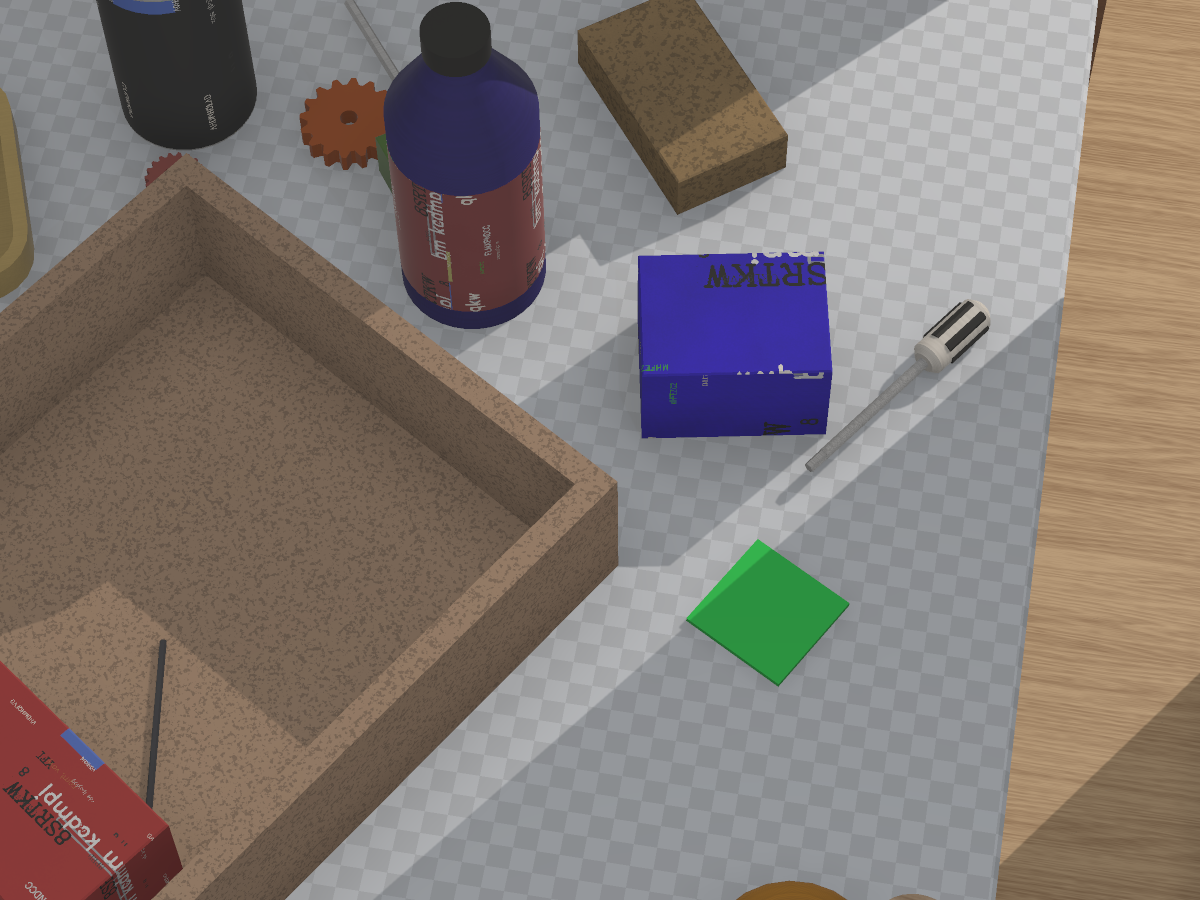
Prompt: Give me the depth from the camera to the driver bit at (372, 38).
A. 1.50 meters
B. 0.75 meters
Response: A

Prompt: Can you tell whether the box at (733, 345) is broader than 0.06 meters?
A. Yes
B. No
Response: A

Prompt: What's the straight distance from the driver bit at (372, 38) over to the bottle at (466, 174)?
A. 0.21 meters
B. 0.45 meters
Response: A

